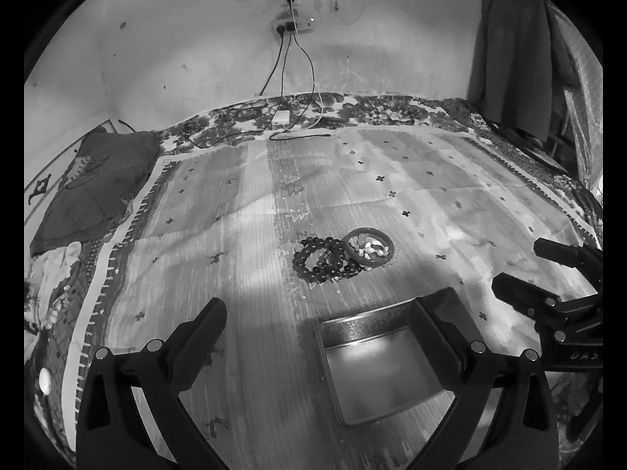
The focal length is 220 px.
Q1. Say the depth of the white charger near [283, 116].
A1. 796 mm

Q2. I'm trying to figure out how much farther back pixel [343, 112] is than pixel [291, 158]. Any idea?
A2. 268 mm

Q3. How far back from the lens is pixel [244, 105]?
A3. 837 mm

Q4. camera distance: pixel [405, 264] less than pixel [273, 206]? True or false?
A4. true

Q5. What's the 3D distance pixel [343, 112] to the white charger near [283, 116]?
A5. 247 mm

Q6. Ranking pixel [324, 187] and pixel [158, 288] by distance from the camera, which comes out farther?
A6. pixel [324, 187]

